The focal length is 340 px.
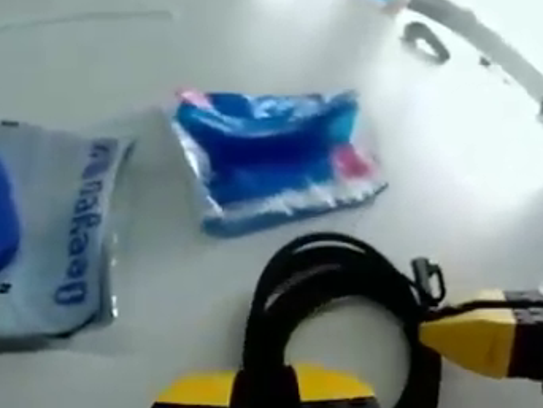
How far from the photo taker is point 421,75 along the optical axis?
1.564 ft

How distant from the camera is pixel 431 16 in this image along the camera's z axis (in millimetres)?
1913

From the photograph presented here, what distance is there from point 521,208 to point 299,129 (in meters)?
0.301

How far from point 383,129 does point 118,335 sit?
269 millimetres

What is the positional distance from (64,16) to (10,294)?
32.6 centimetres

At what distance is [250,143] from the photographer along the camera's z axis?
0.182 metres

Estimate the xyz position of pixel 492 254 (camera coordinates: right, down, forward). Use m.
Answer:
(0.183, 0.038, 0.232)

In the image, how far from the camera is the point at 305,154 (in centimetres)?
21.1

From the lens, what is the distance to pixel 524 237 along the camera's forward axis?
0.902 feet

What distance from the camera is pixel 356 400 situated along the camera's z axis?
82mm

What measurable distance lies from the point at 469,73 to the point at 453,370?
2.613ft

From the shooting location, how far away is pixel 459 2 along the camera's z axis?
67.84 inches

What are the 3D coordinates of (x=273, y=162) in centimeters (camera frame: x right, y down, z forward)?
(0.2, -2.4, 19.8)

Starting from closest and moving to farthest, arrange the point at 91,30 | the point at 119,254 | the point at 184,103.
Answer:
the point at 119,254, the point at 184,103, the point at 91,30

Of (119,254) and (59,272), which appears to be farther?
(119,254)

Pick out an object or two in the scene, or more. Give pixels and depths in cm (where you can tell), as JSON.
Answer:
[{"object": "white table", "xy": [34, 43], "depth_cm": 22.9}, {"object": "blue packet", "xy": [270, 154], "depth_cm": 19.5}, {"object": "black coiled cable", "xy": [343, 256]}]

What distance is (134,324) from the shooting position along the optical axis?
12.1 cm
